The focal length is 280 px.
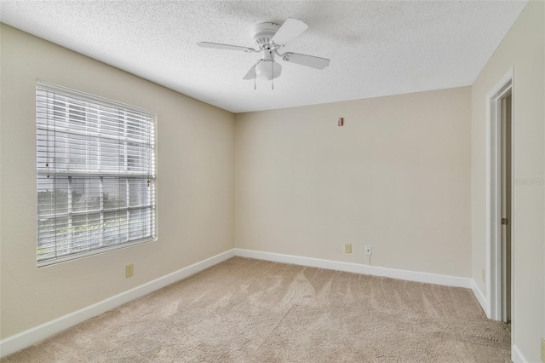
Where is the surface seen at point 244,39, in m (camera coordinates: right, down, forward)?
(-0.21, -1.08, 2.11)

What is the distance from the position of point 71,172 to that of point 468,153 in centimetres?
405

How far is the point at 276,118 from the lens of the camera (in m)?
4.23

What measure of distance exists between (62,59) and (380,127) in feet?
11.2

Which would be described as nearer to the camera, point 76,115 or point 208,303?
point 76,115

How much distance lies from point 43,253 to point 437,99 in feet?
13.9

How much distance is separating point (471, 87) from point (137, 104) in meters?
3.70

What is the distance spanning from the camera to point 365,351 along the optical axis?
6.68ft

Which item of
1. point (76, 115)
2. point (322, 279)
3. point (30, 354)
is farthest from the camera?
point (322, 279)

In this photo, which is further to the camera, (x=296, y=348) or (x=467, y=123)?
(x=467, y=123)

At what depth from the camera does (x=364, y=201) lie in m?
3.68

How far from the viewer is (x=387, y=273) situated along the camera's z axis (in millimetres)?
3551

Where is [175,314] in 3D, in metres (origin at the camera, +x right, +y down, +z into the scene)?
(-0.91, 1.24, 2.60)

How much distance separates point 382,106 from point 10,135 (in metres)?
3.71

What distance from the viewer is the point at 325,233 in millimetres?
3922

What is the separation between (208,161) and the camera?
397 centimetres

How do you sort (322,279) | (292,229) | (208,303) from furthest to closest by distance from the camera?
(292,229) > (322,279) > (208,303)

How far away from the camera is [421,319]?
248 cm

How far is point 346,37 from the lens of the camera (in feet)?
6.80

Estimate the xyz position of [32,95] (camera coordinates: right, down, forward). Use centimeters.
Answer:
(-182, -65, 209)

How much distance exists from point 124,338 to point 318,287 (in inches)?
78.4

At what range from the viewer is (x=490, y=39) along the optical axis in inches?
82.3
